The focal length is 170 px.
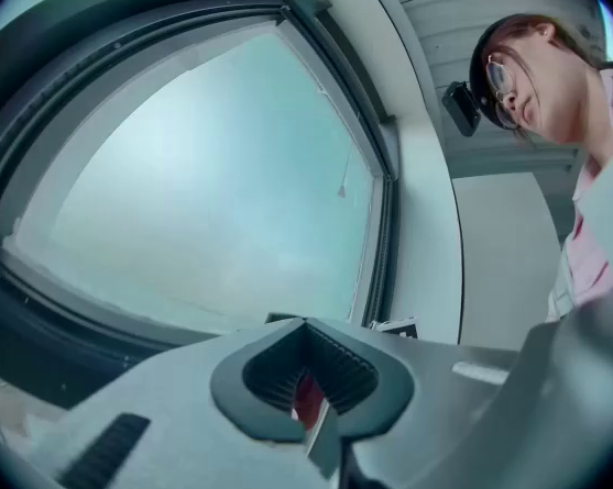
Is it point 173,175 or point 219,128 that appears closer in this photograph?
point 173,175

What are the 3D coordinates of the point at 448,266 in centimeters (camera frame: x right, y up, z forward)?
(52.1, -8.4, 50.7)

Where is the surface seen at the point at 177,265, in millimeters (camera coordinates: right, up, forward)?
(-173, -29, 189)

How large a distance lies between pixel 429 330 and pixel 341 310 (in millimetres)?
319

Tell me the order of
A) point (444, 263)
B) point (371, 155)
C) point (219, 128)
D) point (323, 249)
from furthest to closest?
point (371, 155), point (444, 263), point (323, 249), point (219, 128)

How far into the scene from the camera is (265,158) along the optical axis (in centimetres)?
29.4

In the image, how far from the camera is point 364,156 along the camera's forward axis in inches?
26.37

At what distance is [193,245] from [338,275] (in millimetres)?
407

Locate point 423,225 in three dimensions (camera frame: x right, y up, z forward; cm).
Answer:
(49.8, 7.7, 62.8)

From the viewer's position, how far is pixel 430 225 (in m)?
0.61

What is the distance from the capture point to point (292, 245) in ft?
1.16

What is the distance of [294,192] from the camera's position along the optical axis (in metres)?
0.36

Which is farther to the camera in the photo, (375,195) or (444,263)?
(375,195)

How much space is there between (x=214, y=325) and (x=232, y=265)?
100 mm

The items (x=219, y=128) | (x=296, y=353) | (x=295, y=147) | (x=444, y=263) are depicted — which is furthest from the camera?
(x=444, y=263)

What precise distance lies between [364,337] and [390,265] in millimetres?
614

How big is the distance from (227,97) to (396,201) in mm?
752

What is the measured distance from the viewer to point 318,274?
0.43m

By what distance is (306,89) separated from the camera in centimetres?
38.5

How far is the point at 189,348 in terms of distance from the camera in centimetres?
6.3

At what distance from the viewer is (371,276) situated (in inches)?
23.28

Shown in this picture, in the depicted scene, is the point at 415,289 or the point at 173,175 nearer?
the point at 173,175

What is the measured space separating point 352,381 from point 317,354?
3.0cm
